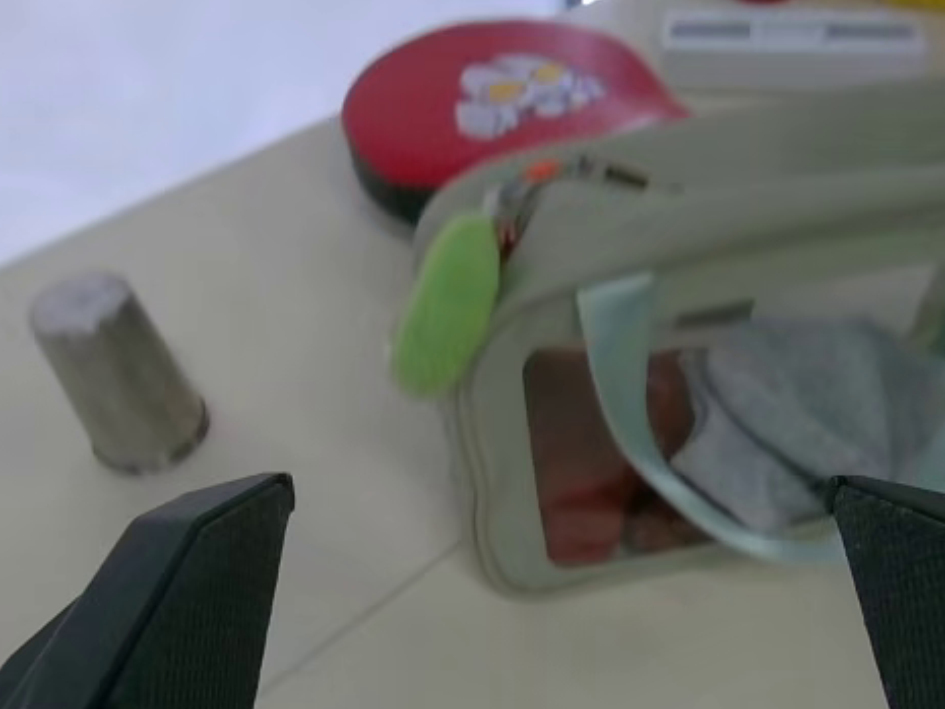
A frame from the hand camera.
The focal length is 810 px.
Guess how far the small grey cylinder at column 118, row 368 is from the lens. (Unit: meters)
roughly 0.367 m

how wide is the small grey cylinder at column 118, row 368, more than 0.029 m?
yes

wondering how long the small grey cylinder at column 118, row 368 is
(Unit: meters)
roughly 0.100 m

